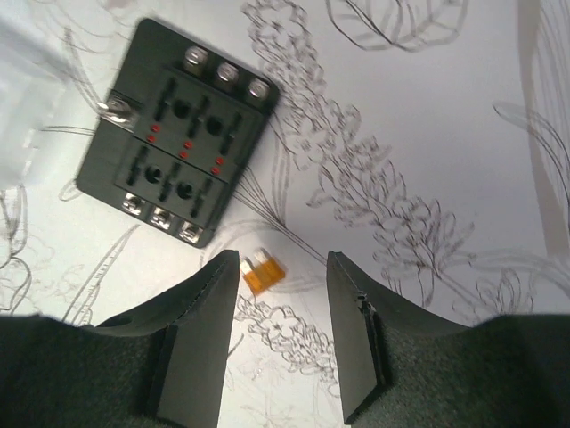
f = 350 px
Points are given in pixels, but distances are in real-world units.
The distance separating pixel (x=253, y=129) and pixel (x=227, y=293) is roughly 0.069m.
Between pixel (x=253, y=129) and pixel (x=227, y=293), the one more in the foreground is pixel (x=227, y=293).
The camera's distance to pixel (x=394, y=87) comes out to 0.160m.
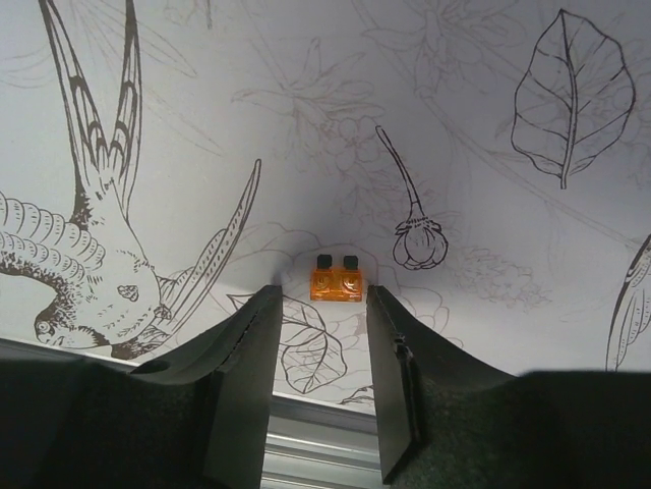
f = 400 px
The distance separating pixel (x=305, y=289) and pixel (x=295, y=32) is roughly 0.086m.
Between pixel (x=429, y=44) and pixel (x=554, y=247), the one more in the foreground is pixel (x=429, y=44).
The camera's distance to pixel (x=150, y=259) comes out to 0.143m.
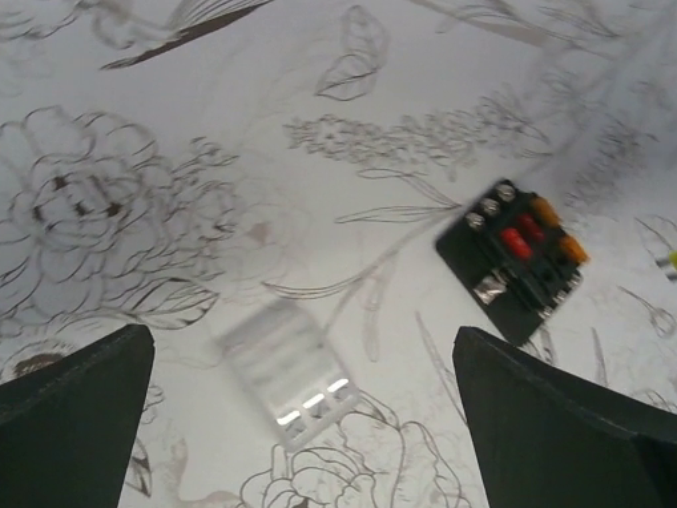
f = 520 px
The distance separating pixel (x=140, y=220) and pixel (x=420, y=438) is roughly 0.198m.
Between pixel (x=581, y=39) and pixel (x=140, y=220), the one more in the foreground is pixel (x=140, y=220).
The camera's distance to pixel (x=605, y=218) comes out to 0.366m.
